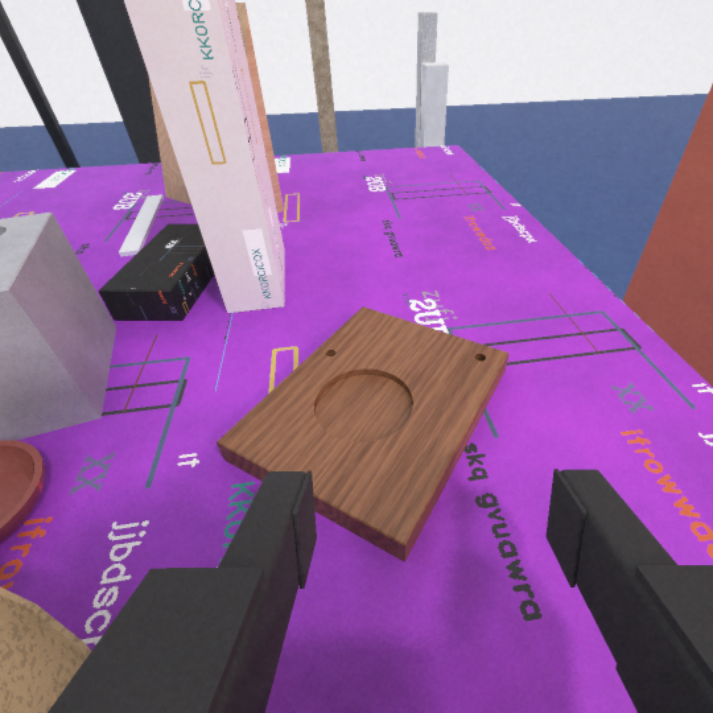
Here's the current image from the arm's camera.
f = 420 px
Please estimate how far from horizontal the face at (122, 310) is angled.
90°

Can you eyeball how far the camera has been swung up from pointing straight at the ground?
49°

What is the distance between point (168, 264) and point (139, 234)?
4.3 inches

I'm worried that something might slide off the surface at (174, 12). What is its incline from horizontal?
90°

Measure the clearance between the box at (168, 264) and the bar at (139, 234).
1.1 inches

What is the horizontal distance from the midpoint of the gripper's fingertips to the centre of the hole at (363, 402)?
2.6 inches

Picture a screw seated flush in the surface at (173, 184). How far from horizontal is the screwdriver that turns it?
14°

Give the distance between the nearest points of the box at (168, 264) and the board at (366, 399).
3.8 inches

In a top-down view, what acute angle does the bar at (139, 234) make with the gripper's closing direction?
75°

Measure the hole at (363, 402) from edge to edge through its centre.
1.7 inches

